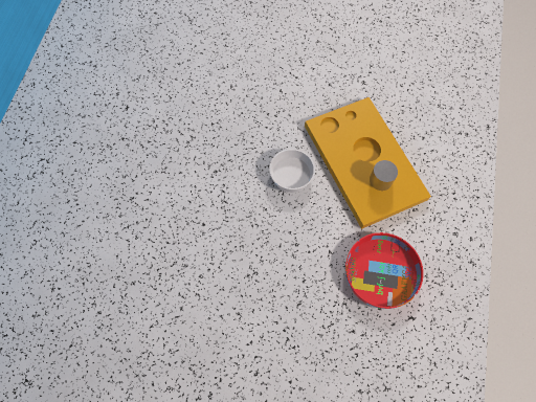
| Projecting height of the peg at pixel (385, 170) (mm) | 33 |
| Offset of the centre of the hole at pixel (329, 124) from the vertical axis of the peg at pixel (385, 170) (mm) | 129 |
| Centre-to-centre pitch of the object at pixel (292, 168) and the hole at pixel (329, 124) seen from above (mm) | 110 |
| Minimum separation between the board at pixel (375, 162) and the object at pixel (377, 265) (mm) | 18 |
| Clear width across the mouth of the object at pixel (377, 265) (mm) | 113 |
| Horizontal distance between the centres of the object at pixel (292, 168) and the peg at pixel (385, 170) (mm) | 145 |
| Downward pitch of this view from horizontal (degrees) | 67 |
